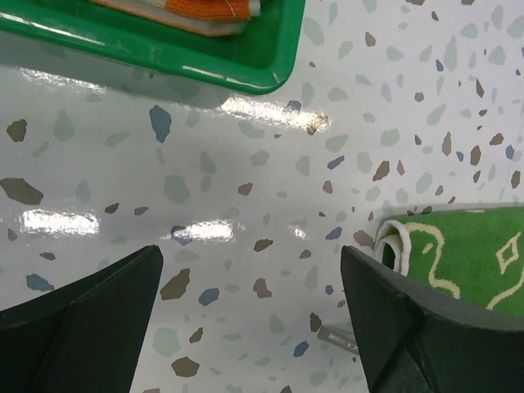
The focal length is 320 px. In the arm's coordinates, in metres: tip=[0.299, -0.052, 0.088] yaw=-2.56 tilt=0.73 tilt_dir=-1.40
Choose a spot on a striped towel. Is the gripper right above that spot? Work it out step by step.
Striped towel: pixel (211, 18)
Where the gripper would land: (215, 214)
Gap right in the picture ≈ -0.006 m
Gap up in the picture ≈ 0.114 m
Picture right, in the arm's axes = (cos(yaw), sin(yaw)) = (cos(-2.56), sin(-2.56)) = (-0.836, -0.549)
Picture up, in the arm's axes = (-sin(yaw), cos(yaw)) = (0.549, -0.836)
Move = gap right × picture right + gap up × picture up = -0.006 × (-0.836, -0.549) + 0.114 × (0.549, -0.836) = (0.068, -0.092) m
New position = tip + move = (0.299, -0.052) + (0.068, -0.092) = (0.367, -0.144) m
Length of the move = √(0.068² + (-0.092)²) = 0.114 m
Lined up (within 0.02 m)? 0.114 ≥ 0.02, so no
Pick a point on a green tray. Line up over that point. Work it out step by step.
Green tray: pixel (117, 37)
Where the gripper would land: (215, 214)
Gap right in the picture ≈ -0.051 m
Gap up in the picture ≈ 0.090 m
Picture right, in the arm's axes = (cos(yaw), sin(yaw)) = (cos(-2.56), sin(-2.56)) = (-0.836, -0.549)
Picture up, in the arm's axes = (-sin(yaw), cos(yaw)) = (0.549, -0.836)
Move = gap right × picture right + gap up × picture up = -0.051 × (-0.836, -0.549) + 0.090 × (0.549, -0.836) = (0.092, -0.047) m
New position = tip + move = (0.299, -0.052) + (0.092, -0.047) = (0.391, -0.099) m
Length of the move = √(0.092² + (-0.047)²) = 0.103 m
Lined up already (within 0.02 m)? 0.103 ≥ 0.02, so no
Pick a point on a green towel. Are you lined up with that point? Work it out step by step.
Green towel: pixel (463, 253)
Where the gripper would land: (215, 214)
Gap right in the picture ≈ 0.226 m
Gap up in the picture ≈ -0.051 m
Picture right, in the arm's axes = (cos(yaw), sin(yaw)) = (cos(-2.56), sin(-2.56)) = (-0.836, -0.549)
Picture up, in the arm's axes = (-sin(yaw), cos(yaw)) = (0.549, -0.836)
Move = gap right × picture right + gap up × picture up = 0.226 × (-0.836, -0.549) + (-0.051) × (0.549, -0.836) = (-0.217, -0.081) m
New position = tip + move = (0.299, -0.052) + (-0.217, -0.081) = (0.082, -0.133) m
Length of the move = √((-0.217)² + (-0.081)²) = 0.232 m
Lined up (within 0.02 m)? 0.232 ≥ 0.02, so no
